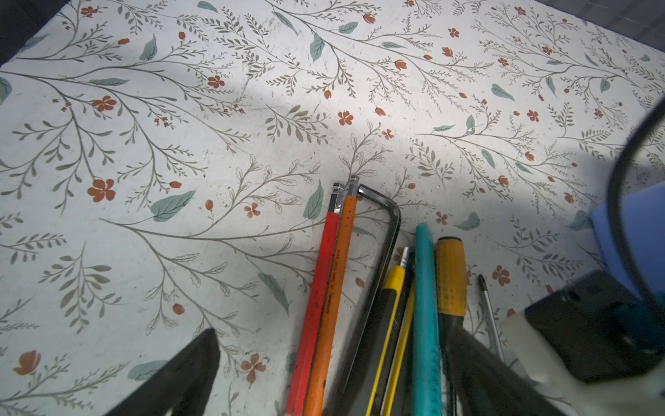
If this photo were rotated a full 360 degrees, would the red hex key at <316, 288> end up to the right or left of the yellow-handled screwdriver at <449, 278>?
left
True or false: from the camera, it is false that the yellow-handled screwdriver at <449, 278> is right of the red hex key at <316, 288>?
false
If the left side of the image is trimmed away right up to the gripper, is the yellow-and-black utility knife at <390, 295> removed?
no
